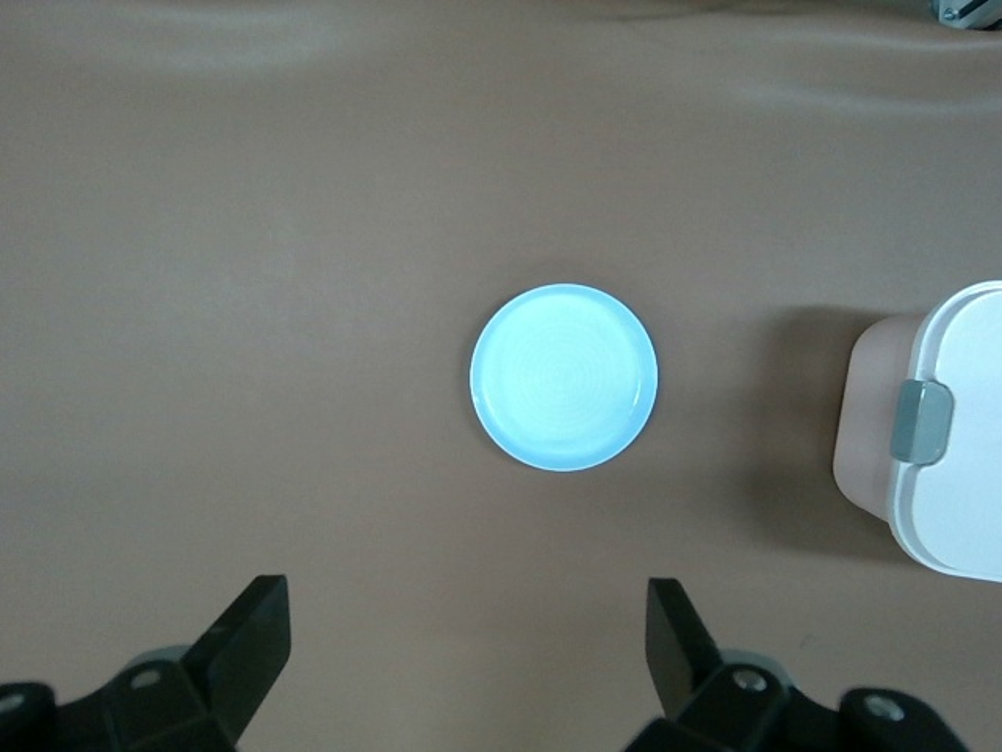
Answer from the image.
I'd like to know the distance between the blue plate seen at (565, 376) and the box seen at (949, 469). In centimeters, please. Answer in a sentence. Taking depth into account, the blue plate seen at (565, 376) and the box seen at (949, 469) are 33.1 cm apart.
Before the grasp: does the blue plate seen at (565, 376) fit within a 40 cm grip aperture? Yes.
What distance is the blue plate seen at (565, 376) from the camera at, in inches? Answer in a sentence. Along the camera's viewing axis, the blue plate seen at (565, 376) is 24.3 in out.
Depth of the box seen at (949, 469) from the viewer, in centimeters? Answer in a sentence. Seen from the camera, the box seen at (949, 469) lies at a depth of 47.6 cm.
